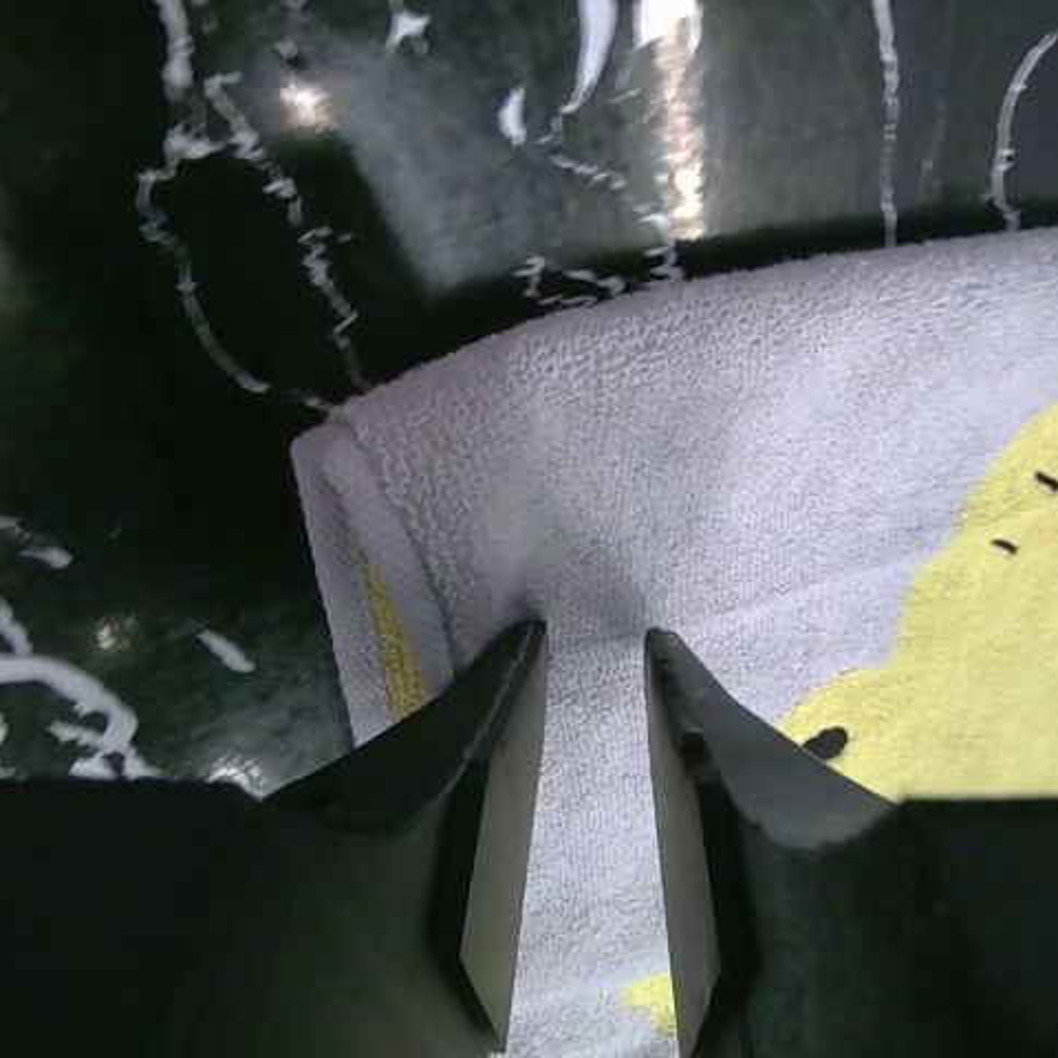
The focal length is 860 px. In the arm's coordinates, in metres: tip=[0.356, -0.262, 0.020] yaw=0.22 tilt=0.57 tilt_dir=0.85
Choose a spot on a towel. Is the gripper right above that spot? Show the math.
Towel: pixel (946, 494)
Going straight down, the gripper lands at: (581, 637)
Gap right in the image ≈ 0.080 m
Gap up in the image ≈ 0.012 m
Image right, in the arm's axes = (cos(yaw), sin(yaw)) = (cos(0.22), sin(0.22)) = (0.976, 0.218)
Image up, in the arm's axes = (-sin(yaw), cos(yaw)) = (-0.218, 0.976)
Move = gap right * image right + gap up * image up = 0.080 * (0.976, 0.218) + 0.012 * (-0.218, 0.976) = (0.075, 0.029) m
Goal = tip + move = (0.356, -0.262) + (0.075, 0.029) = (0.431, -0.233) m
Length of the move = sqrt(0.075^2 + 0.029^2) = 0.080 m
Lined up (within 0.02 m)? 0.080 >= 0.02, so no
